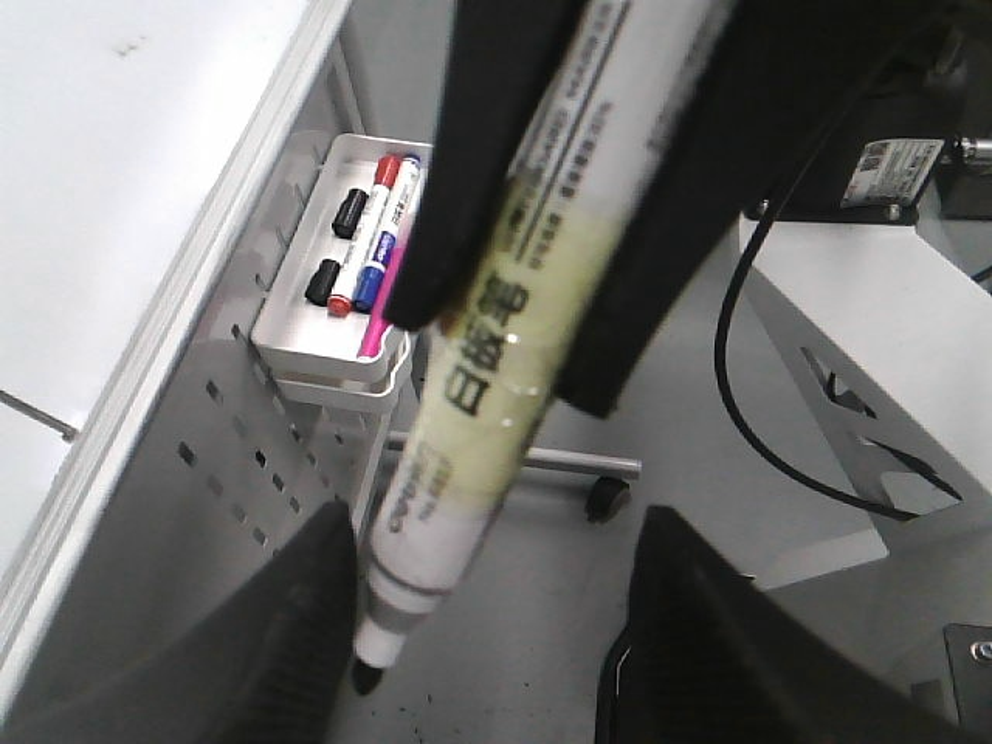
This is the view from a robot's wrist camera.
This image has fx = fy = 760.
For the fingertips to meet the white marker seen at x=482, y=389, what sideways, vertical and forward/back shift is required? Move the gripper 0.2 cm to the left, 3.2 cm up and 0.9 cm back.
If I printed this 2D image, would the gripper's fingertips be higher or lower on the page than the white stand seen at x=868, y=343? The gripper's fingertips are lower in the 2D image.
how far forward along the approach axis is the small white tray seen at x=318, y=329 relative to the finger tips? It's 38.6 cm.
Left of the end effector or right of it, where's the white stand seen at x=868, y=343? Right, no doubt.
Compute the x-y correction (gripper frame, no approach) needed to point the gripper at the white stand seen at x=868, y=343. Aligning the claw with the white stand seen at x=868, y=343 in gripper coordinates takes 21.9 cm to the right and 8.5 cm down.
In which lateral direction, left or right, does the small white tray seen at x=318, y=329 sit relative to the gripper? Easy: left.
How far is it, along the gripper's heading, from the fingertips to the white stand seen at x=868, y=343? That'd be 31.6 cm.
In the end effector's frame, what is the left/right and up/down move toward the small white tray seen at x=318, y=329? The alignment correction needed for the small white tray seen at x=318, y=329 in the end effector's frame is 11.4 cm to the left and 10.0 cm down.
